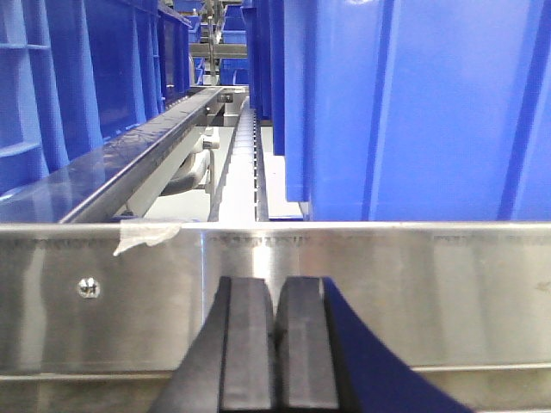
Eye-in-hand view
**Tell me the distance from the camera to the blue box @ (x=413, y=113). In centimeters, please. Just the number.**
19.1

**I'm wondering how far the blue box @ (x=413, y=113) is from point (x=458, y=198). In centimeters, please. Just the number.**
4.9

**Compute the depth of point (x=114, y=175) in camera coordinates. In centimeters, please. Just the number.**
28.9

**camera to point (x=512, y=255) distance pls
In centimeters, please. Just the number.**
20.3

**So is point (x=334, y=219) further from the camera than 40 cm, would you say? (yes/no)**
no

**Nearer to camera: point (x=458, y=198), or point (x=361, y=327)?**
point (x=361, y=327)

